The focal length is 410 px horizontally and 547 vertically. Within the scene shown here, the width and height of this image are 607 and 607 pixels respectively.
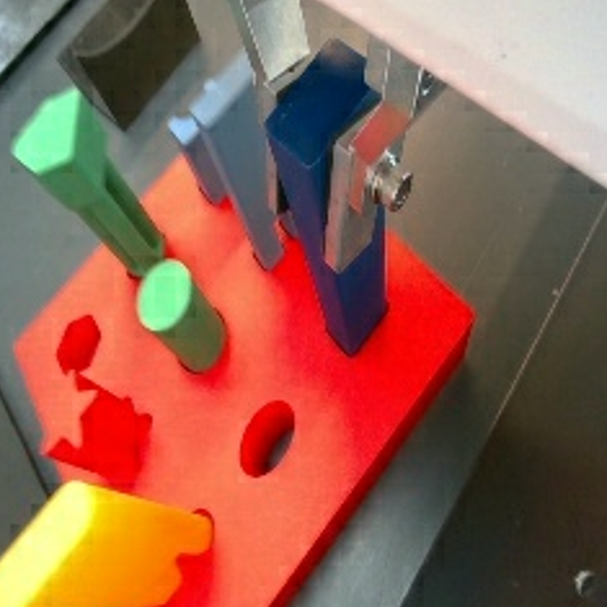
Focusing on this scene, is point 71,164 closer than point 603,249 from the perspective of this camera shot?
Yes

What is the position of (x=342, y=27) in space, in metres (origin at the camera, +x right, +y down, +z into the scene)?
(0.039, -0.210, 0.406)

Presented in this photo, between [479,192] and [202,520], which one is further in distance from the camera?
[479,192]

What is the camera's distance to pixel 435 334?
0.23 metres

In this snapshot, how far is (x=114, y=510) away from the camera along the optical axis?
145 millimetres

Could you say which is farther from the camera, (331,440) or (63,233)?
(63,233)

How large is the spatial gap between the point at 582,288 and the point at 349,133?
0.22m

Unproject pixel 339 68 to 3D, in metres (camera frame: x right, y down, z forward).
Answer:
(0.012, -0.057, 0.130)

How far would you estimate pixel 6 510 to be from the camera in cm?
27.9

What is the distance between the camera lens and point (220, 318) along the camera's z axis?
25.8 cm

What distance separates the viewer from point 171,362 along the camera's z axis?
261 mm

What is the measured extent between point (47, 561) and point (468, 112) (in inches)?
13.97

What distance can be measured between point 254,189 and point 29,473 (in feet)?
0.81

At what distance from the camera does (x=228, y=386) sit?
0.813ft

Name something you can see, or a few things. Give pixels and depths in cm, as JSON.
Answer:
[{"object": "red board", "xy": [357, 393], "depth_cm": 22.9}, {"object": "lighter blue block", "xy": [231, 143], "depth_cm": 19.6}]

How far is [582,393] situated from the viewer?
23.4 centimetres

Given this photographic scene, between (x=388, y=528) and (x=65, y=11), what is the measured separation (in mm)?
627

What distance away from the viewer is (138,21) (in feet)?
1.29
